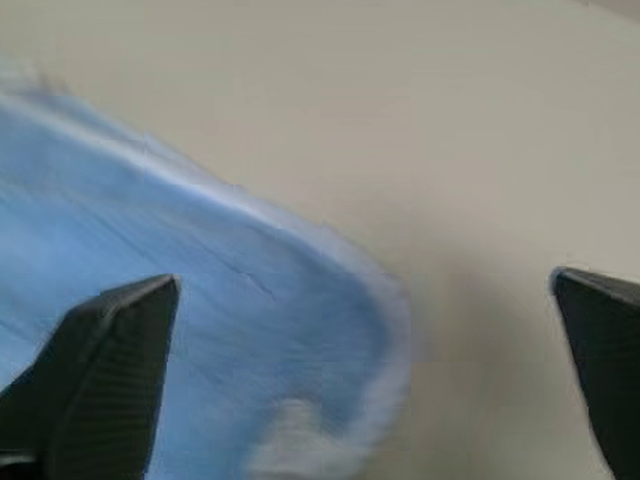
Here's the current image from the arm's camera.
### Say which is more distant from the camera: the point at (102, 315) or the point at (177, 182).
I'd go with the point at (177, 182).

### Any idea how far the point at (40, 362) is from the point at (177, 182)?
I get 0.156 meters.

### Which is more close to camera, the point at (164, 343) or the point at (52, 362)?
The point at (52, 362), I think.

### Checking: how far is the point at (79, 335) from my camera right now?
Approximately 0.068 meters.

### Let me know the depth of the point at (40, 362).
I'd say 0.064 meters.

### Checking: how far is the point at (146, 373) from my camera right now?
Approximately 0.081 meters.

